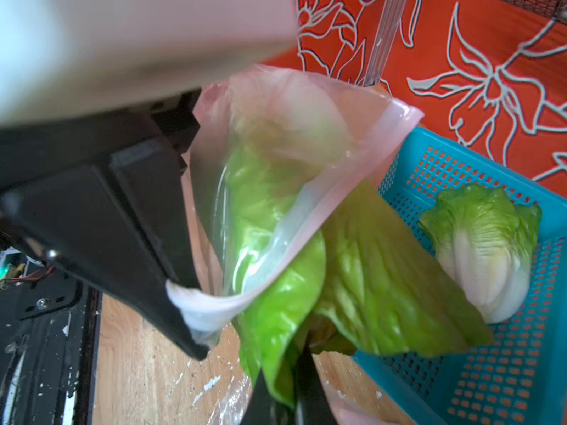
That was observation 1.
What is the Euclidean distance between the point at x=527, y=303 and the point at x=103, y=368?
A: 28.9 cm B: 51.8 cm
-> B
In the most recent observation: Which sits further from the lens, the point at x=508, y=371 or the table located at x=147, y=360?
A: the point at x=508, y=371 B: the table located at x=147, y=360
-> B
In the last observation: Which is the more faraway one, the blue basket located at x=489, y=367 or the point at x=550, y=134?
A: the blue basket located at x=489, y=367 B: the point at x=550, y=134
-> B
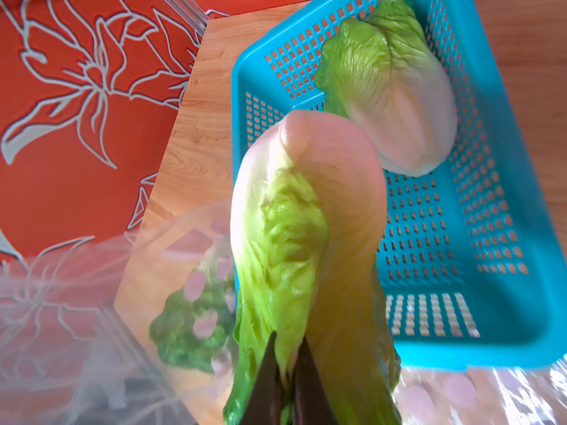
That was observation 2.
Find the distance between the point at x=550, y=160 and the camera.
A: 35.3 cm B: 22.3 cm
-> B
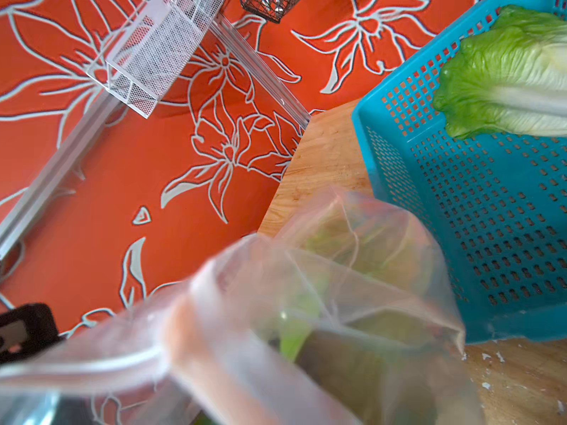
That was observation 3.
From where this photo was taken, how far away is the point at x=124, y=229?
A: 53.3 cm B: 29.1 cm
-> A
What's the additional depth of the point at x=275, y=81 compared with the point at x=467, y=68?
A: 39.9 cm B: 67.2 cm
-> A
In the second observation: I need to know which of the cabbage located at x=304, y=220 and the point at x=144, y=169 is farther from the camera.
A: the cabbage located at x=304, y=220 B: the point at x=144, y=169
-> B
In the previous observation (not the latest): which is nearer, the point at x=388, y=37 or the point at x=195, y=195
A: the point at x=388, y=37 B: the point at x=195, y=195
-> A
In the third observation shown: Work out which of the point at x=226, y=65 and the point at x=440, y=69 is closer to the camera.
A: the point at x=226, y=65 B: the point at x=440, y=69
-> B
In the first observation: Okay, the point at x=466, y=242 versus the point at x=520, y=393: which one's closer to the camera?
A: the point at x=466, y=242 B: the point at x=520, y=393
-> B
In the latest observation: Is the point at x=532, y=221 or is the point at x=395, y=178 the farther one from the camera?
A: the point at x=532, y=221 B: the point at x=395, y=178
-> B
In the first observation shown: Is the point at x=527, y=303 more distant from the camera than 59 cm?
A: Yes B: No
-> B
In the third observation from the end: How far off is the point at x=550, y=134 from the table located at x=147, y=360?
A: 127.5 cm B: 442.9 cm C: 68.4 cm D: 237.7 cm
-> C
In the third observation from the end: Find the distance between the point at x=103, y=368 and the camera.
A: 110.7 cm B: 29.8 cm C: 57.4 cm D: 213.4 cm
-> B
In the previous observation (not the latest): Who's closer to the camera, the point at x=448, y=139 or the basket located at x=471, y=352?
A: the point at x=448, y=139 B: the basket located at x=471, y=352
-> B
